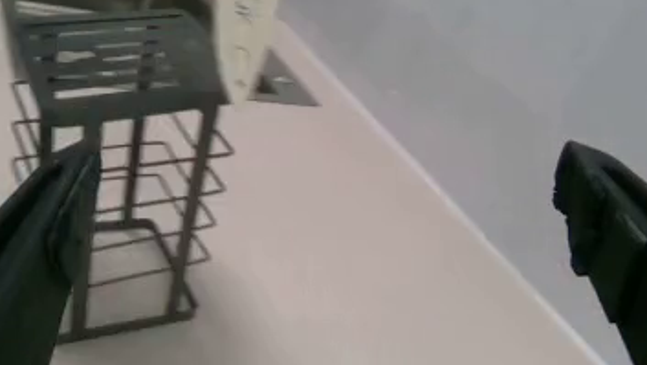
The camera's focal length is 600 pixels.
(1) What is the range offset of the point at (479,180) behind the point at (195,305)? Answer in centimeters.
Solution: 25.5cm.
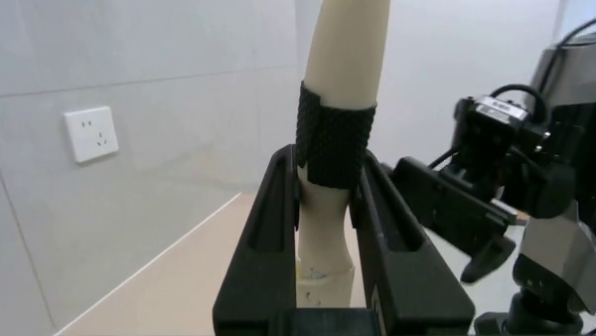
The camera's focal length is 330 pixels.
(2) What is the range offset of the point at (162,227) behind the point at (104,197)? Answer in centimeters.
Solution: 15.1cm.
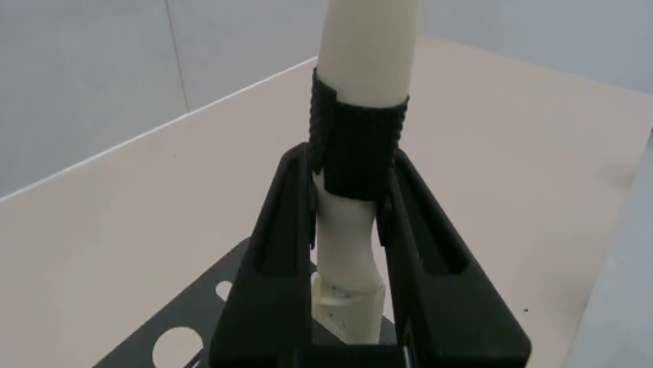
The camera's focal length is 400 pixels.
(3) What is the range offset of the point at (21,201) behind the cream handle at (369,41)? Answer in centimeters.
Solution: 36.8cm.
